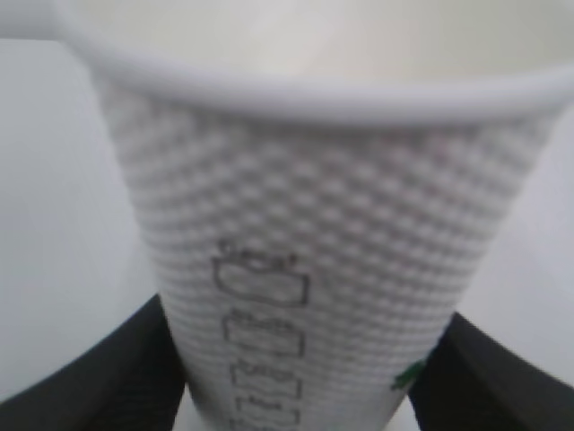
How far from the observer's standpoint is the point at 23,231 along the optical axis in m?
0.19

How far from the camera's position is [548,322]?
0.564 feet

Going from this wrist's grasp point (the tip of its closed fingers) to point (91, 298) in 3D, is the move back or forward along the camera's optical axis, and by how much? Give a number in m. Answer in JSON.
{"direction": "forward", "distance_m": 0.046}

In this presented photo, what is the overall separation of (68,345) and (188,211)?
12.2cm

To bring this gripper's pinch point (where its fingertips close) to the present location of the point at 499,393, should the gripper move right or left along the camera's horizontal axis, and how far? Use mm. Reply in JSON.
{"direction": "right", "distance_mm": 31}

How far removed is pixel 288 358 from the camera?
72 millimetres

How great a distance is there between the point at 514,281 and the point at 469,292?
2.2 cm

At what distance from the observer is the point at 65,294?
167 mm

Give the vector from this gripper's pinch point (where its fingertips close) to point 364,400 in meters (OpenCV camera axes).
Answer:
(0.012, 0.006, -0.037)

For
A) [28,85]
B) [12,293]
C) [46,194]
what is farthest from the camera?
[28,85]

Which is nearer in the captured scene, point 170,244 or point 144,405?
point 170,244

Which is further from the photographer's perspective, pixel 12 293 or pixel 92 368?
pixel 12 293

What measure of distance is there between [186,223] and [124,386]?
36mm

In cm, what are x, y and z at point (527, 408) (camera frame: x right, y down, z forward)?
(3.5, 3.0, 6.5)

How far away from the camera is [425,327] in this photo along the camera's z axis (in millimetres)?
77

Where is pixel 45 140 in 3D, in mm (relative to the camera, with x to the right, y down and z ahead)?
(-124, -31, 229)

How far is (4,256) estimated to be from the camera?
0.582ft

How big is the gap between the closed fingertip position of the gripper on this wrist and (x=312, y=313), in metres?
0.06

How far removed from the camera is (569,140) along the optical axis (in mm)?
258

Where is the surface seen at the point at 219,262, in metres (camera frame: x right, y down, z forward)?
(-0.010, 0.009, 0.063)

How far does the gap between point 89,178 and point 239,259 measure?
17.5cm

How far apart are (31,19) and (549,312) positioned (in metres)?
0.36

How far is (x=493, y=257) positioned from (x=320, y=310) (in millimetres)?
154

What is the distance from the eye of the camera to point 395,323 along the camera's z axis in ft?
0.23

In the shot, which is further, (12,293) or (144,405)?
(12,293)

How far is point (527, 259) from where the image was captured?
194mm

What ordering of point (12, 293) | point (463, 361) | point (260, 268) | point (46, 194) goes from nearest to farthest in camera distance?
1. point (260, 268)
2. point (463, 361)
3. point (12, 293)
4. point (46, 194)
